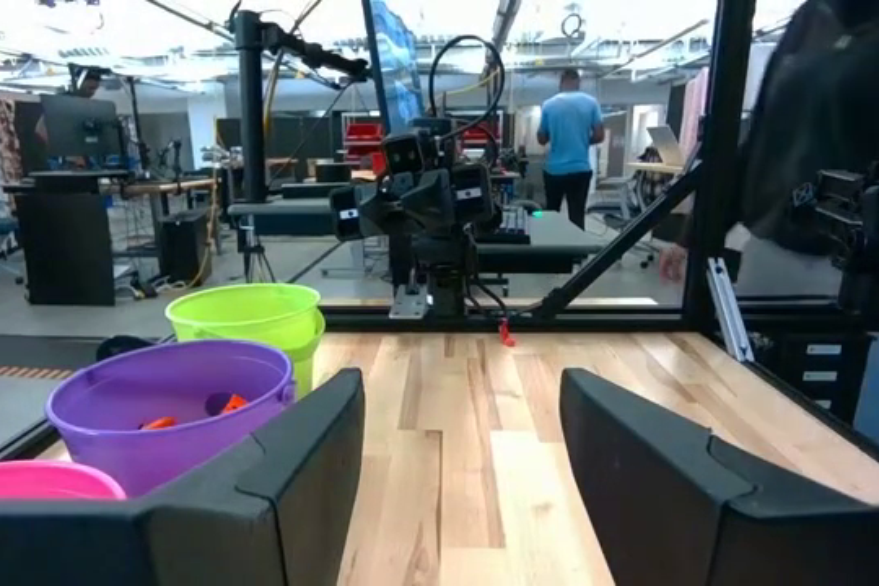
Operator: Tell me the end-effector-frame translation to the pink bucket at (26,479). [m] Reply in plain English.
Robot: Go 0.196 m left, 0.111 m down and 0.107 m forward.
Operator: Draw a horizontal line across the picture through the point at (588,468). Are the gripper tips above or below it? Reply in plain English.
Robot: In the picture, the gripper tips are above the point at (588,468).
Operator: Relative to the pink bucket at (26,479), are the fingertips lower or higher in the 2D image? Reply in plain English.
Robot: In the 2D image, the fingertips appear higher than the pink bucket at (26,479).
